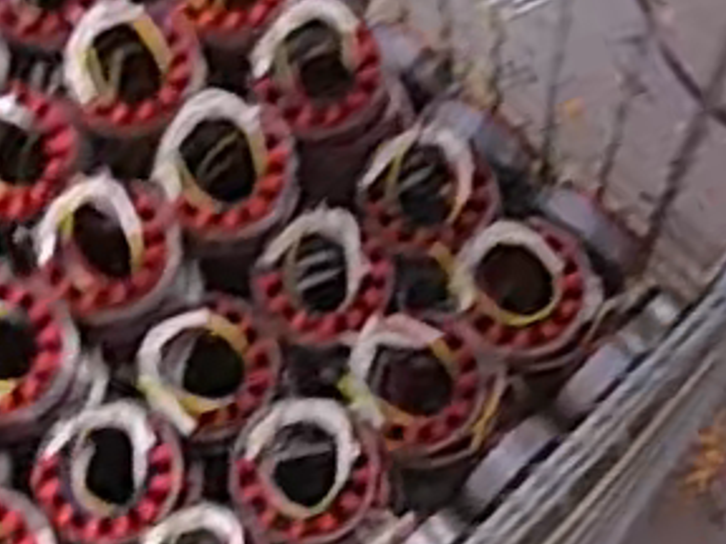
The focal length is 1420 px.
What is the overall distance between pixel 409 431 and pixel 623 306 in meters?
0.210

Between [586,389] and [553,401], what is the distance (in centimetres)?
2.3

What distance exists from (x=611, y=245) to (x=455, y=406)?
0.515 feet

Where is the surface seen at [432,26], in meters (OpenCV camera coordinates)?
(0.049, -0.174, 1.001)

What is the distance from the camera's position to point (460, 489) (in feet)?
2.968

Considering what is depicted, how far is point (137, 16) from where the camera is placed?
0.910 meters

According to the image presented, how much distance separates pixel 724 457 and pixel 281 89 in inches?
22.56

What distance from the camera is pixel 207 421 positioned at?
0.879 m

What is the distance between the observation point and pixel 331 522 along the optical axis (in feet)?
2.828

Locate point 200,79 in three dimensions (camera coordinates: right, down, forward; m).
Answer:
(-0.105, -0.124, 0.915)

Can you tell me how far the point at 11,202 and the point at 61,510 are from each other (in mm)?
195

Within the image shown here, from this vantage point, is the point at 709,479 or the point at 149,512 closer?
the point at 149,512

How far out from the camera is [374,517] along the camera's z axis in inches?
34.27

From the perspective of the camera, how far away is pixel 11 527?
831 millimetres

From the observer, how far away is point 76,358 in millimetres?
873

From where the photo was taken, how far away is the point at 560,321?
88.2 cm

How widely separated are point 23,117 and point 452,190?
0.273 meters

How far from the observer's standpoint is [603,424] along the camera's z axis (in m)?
0.790

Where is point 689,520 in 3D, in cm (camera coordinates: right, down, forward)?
(28.2, 21.4, 122.3)

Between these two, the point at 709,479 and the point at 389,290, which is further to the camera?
the point at 709,479
